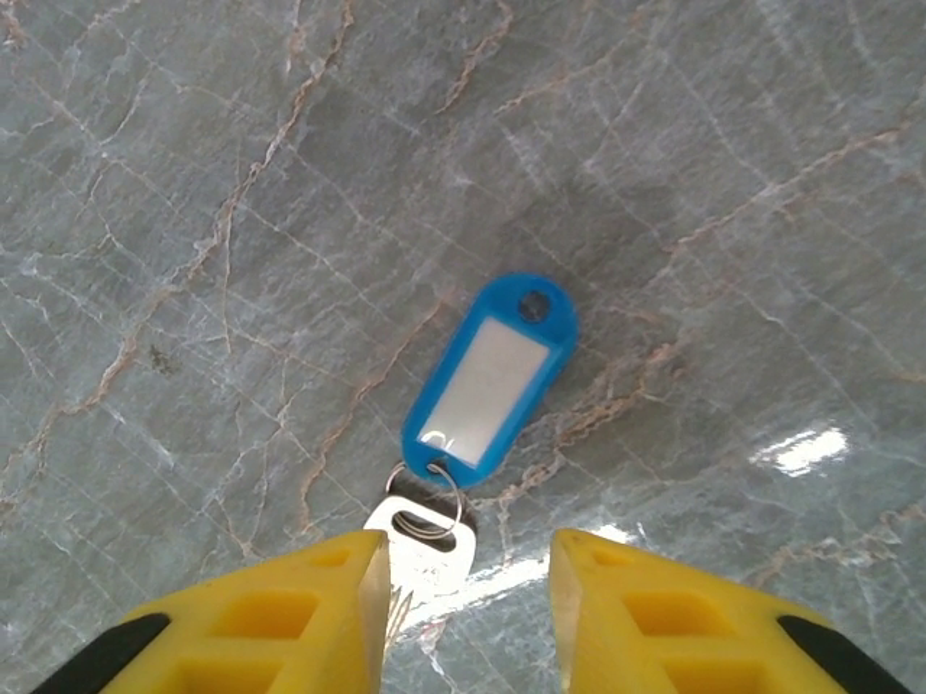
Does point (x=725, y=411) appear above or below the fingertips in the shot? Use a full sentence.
In the shot, point (x=725, y=411) is above the fingertips.
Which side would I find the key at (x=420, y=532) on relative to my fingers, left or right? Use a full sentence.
Compared with the jaws, the key at (x=420, y=532) is off to the left.
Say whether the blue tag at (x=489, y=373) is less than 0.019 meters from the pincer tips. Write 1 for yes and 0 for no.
0
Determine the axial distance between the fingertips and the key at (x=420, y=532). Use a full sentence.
Projected onto the approach axis, the distance from the fingertips to the key at (x=420, y=532) comes to 1.0 inches.
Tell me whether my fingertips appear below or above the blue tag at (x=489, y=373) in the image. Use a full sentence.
The fingertips appear below the blue tag at (x=489, y=373) in the image.
